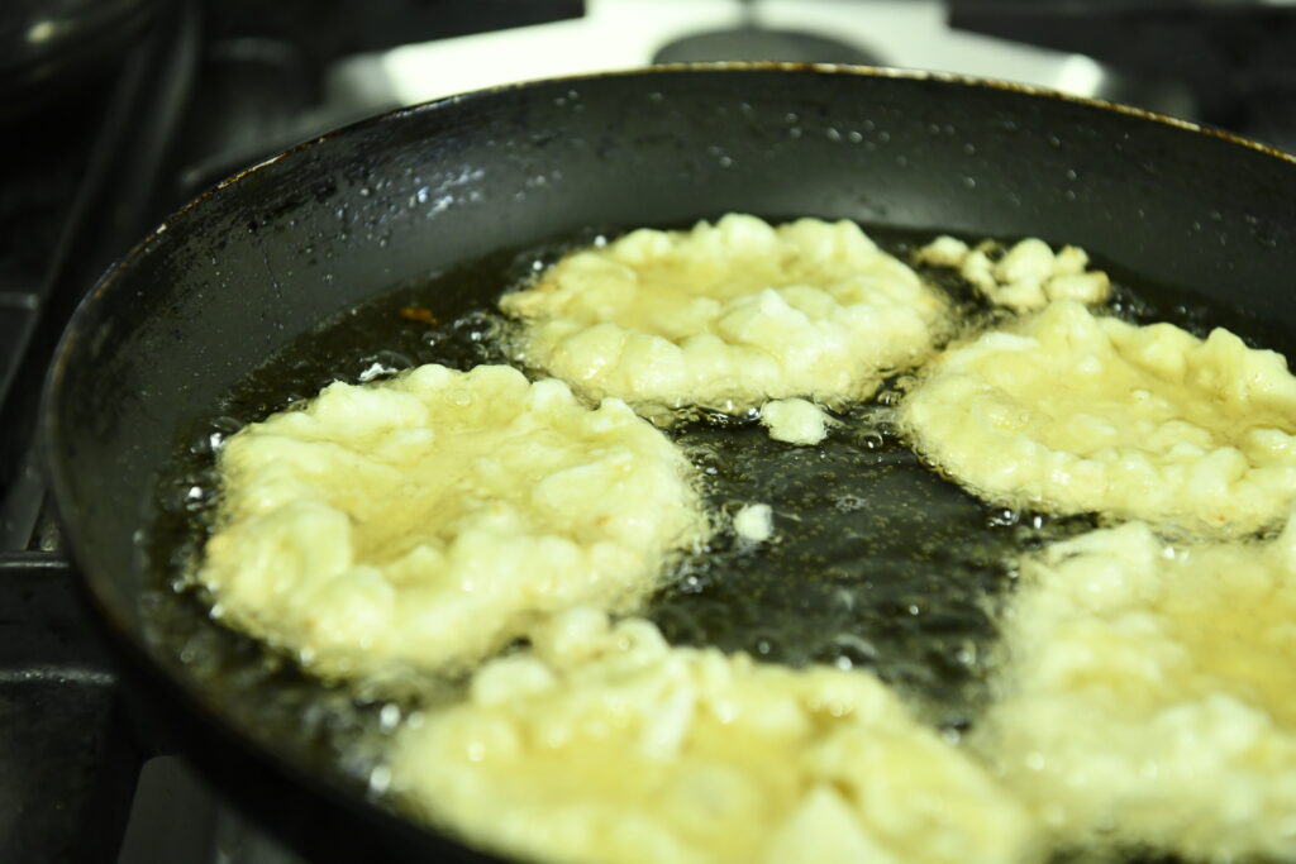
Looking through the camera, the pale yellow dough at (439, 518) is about 35.8 cm away.
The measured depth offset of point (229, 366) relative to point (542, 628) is 5.4 cm.
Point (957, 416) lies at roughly 38.6 cm from the camera.
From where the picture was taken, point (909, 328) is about 41.2 cm away.
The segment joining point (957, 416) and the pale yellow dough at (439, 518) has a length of 10.6 cm.
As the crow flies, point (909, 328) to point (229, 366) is 14.3 cm.
